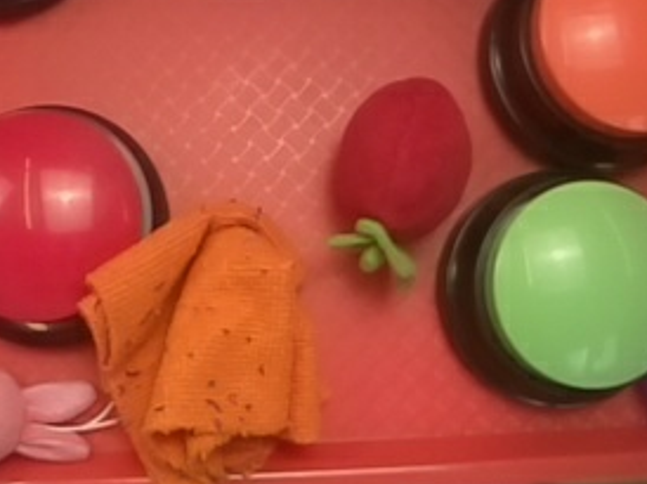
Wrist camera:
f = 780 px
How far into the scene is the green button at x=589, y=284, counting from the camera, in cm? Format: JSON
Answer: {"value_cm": 25.2}
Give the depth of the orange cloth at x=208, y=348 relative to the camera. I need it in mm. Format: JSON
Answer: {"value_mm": 244}
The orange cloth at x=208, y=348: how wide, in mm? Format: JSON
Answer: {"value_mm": 71}
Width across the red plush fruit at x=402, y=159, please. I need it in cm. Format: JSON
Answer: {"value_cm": 4.3}
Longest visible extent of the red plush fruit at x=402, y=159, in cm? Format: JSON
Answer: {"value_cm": 6.6}
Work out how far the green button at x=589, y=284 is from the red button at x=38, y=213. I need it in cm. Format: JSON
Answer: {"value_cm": 18.1}
